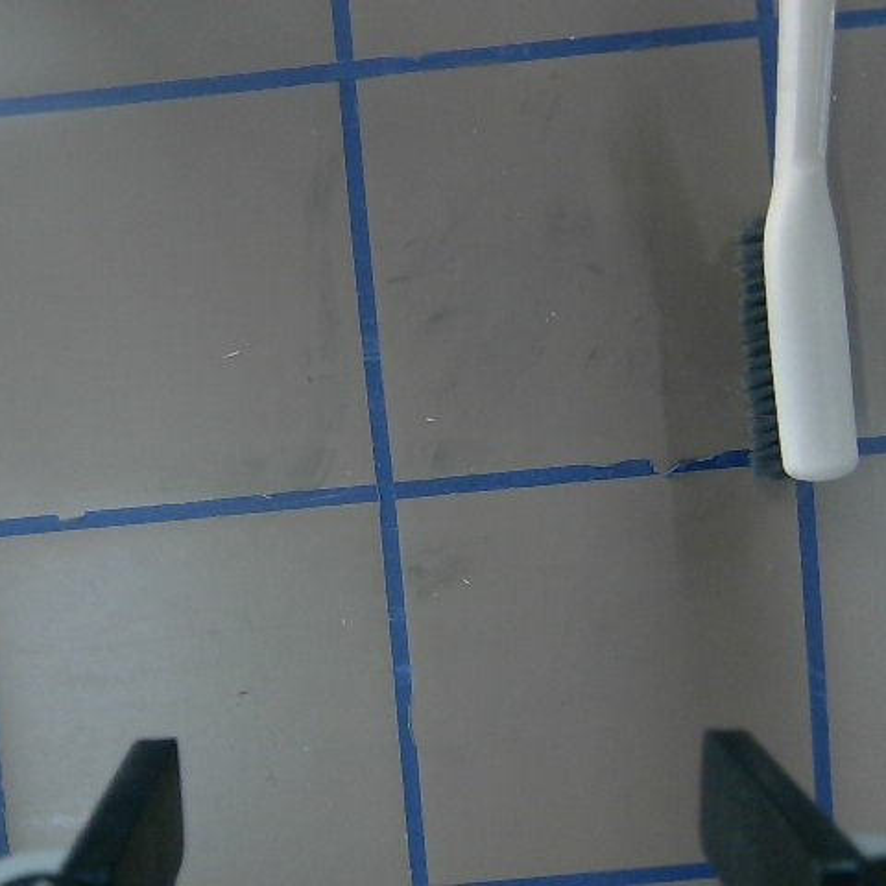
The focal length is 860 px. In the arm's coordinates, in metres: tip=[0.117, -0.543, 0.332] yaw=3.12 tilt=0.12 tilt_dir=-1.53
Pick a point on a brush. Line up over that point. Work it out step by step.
Brush: pixel (794, 285)
Spot straight below the gripper: (405, 557)
Offset right in the image: about 0.195 m
Offset up in the image: about 0.138 m
Image right, in the arm's axes = (cos(yaw), sin(yaw)) = (cos(3.12), sin(3.12)) = (-1.000, 0.022)
Image up, in the arm's axes = (-sin(yaw), cos(yaw)) = (-0.022, -1.000)
Move = offset right * image right + offset up * image up = 0.195 * (-1.000, 0.022) + 0.138 * (-0.022, -1.000) = (-0.198, -0.134) m
New position = tip + move = (0.117, -0.543) + (-0.198, -0.134) = (-0.081, -0.677) m
Distance to move = sqrt((-0.198)^2 + (-0.134)^2) = 0.239 m
Lined up to begin with (within 0.02 m)? 0.239 >= 0.02, so no
